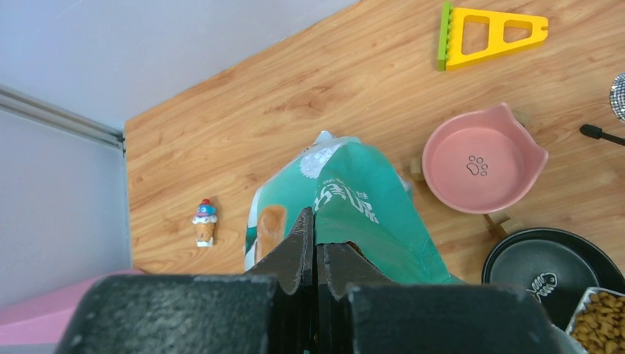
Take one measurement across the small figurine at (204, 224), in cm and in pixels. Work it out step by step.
True size ≈ 7.8 cm
Opposite edges: (204, 199), (204, 246)
Size in the image = 246 - 199 = 47 px
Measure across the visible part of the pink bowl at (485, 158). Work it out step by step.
True size ≈ 12.5 cm
Opposite edges: (446, 121), (515, 202)
Size in the image = √((515 - 446)² + (202 - 121)²) = 106 px
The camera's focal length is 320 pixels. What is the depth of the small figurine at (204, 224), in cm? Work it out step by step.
Depth = focal length · true size / size in the image = 320 · 7.8 / 47 = 53.1 cm
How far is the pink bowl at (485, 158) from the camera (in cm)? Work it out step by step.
Depth = focal length · true size / size in the image = 320 · 12.5 / 106 = 37.7 cm
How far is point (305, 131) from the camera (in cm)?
53.3
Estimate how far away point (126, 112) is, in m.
0.675
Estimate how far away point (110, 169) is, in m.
0.696
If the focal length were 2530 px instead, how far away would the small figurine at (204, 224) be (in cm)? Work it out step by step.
Depth = focal length · true size / size in the image = 2530 · 7.8 / 47 = 419.9 cm
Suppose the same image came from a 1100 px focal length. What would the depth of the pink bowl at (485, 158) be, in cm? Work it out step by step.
Depth = focal length · true size / size in the image = 1100 · 12.5 / 106 = 129.7 cm
